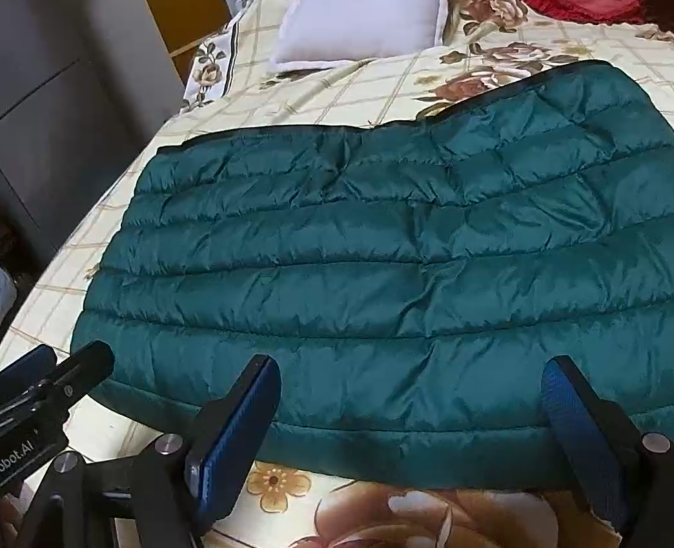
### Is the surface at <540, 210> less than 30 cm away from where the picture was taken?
yes

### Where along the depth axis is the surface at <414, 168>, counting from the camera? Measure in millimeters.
around 240 mm

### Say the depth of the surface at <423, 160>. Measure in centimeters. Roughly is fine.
around 25 cm

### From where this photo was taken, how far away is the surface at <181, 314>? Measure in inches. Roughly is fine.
around 9 in

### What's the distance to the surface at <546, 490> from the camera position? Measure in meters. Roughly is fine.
around 0.17 m

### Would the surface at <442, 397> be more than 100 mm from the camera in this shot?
yes

